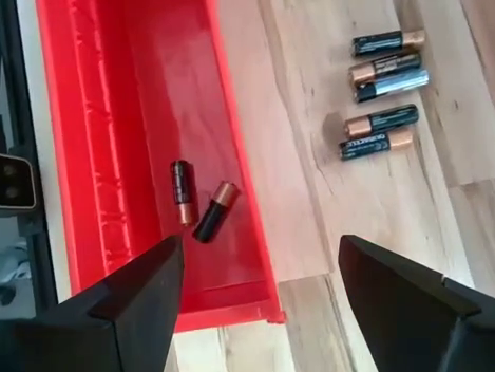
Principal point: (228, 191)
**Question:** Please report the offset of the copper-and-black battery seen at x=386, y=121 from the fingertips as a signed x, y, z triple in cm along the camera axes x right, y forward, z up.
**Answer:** (9.6, 13.1, 6.7)

